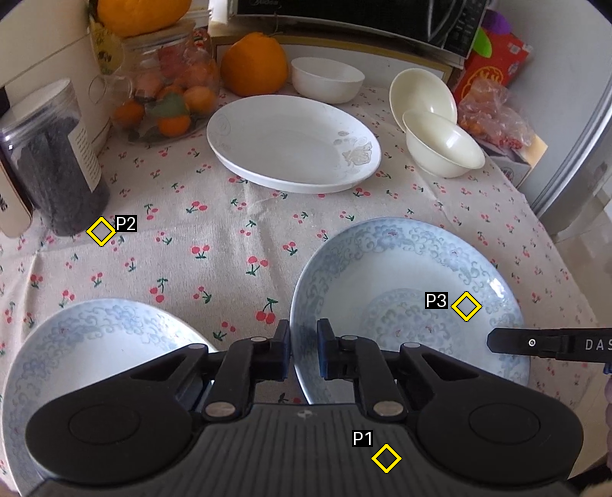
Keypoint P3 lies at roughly 190 mm from the camera.
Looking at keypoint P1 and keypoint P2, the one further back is keypoint P2.
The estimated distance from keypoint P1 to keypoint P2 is 250 mm.
